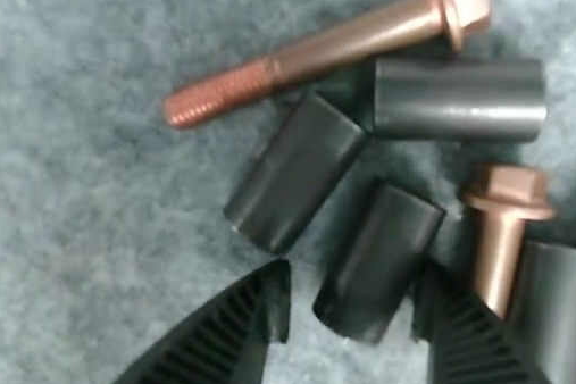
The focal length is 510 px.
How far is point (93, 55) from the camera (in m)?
0.12
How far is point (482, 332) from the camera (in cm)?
9.7
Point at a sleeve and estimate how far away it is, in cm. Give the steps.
Location: (380, 261)
Opposite edges: (340, 335), (411, 194)
Apparent size = √((411 − 340)² + (335 − 194)²) = 158 px
Physical size ≈ 3.3 cm
Distance = focal length × physical size ÷ apparent size = 510 × 3.3 ÷ 158 = 10.7 cm
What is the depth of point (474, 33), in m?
0.11
